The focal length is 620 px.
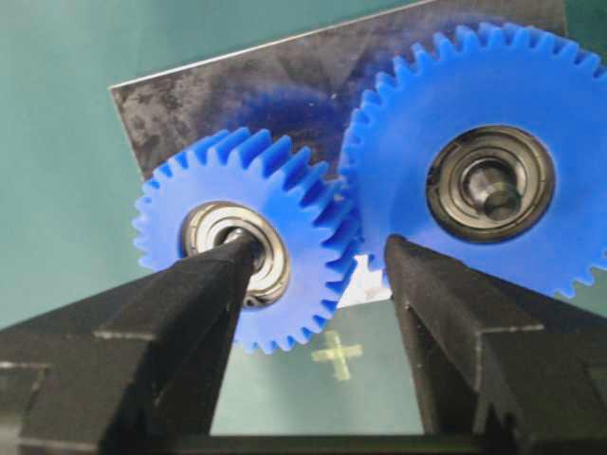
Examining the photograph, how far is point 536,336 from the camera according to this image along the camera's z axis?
9.1cm

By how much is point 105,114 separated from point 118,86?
0.185 feet

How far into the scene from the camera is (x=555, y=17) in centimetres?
17.5

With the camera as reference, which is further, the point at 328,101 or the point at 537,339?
the point at 328,101

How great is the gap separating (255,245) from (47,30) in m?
0.135

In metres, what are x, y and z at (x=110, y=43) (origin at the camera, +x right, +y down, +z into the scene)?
(-0.071, -0.072, 0.230)

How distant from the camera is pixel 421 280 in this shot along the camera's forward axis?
0.128 metres

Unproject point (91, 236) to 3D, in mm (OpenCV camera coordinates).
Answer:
(-89, 0, 264)

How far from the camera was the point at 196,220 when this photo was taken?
0.164 metres

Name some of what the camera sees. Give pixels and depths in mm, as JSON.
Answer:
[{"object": "larger blue gear", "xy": [427, 105], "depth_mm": 159}, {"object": "dark plate", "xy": [189, 105], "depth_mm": 189}, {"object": "small gear", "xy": [299, 237], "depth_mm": 153}]

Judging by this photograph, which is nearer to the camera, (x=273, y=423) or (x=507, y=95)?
(x=507, y=95)

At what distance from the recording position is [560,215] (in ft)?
0.565

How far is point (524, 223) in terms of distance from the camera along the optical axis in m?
0.175

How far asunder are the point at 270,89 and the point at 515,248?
8.6cm

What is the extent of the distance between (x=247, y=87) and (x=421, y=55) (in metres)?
0.057

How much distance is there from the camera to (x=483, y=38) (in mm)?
153

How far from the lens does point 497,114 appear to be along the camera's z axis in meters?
0.158

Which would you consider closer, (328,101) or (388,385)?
(328,101)
